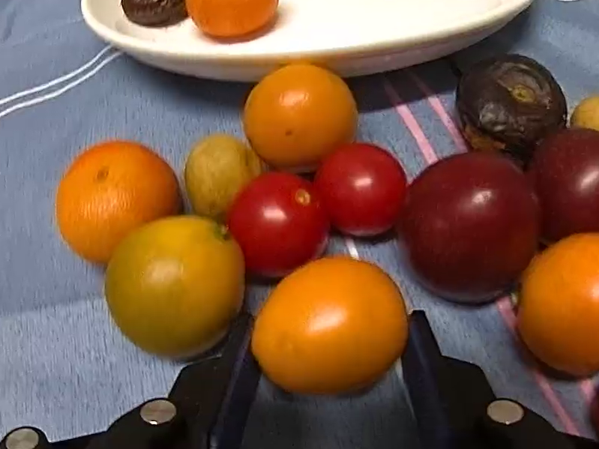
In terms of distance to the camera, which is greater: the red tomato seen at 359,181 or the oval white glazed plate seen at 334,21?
the oval white glazed plate
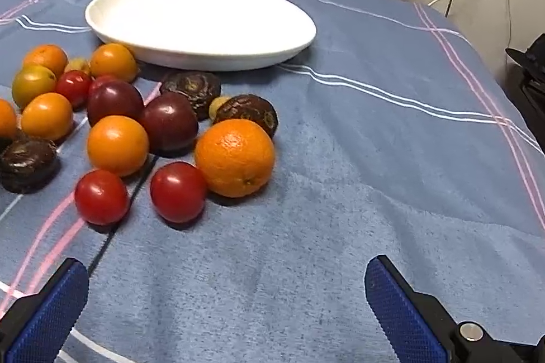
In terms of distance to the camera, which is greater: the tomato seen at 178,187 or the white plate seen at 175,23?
the white plate
